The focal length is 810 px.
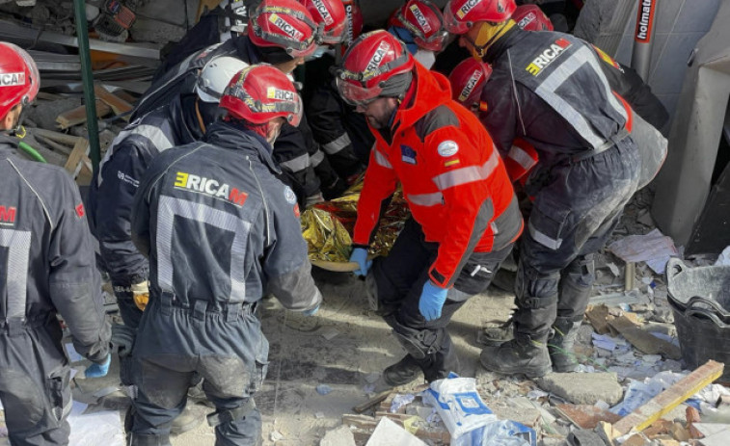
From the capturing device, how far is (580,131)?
14.0ft

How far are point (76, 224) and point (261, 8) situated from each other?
1.85 m

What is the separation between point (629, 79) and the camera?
214 inches

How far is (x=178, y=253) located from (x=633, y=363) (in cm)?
319

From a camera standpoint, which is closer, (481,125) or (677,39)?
(481,125)

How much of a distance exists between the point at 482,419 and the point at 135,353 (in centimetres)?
187

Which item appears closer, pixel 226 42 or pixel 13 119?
pixel 13 119

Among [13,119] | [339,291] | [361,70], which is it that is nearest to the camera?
[13,119]

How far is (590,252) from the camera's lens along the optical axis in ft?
16.1

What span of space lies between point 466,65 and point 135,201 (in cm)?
261

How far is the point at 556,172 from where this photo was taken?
4.53 m

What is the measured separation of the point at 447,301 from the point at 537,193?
846 millimetres

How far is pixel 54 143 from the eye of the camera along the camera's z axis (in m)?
6.88

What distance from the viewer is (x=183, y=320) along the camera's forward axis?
11.3 ft

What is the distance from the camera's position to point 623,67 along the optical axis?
5512 millimetres

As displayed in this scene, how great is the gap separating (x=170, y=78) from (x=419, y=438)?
239cm

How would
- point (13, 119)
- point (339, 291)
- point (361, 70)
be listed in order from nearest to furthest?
point (13, 119)
point (361, 70)
point (339, 291)

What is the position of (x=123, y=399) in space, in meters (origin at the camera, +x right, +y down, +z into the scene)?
(-1.41, 1.04, 4.72)

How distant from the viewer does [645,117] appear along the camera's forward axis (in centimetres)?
564

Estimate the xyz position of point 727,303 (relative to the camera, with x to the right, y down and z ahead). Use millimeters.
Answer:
(2359, 527, 5238)

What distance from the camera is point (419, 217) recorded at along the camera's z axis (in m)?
4.36

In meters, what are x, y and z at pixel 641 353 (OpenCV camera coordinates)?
(1.81, 0.85, 5.28)

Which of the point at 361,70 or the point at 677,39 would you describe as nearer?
the point at 361,70
